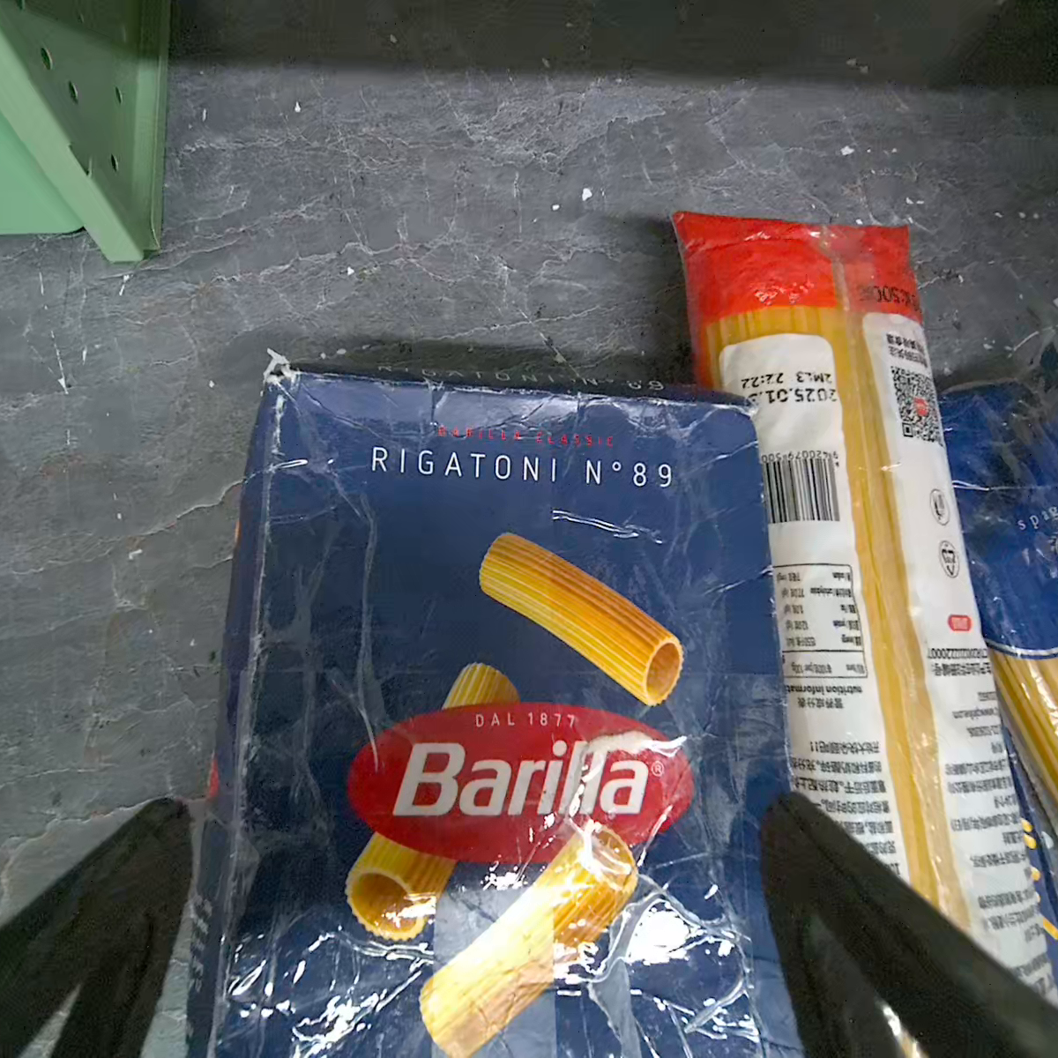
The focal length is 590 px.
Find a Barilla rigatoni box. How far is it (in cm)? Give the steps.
Pixel: (505, 758)
Endpoints: (225, 713), (782, 713)
Size in pixels = 782 - 225 = 557 px
Real size: about 14.0 cm
Distance from the camera = focal length * real size / size in pixels = 590 * 14.0 / 557 = 14.8 cm
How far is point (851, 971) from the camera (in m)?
0.077
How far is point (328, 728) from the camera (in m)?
0.146
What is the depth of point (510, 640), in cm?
15.8
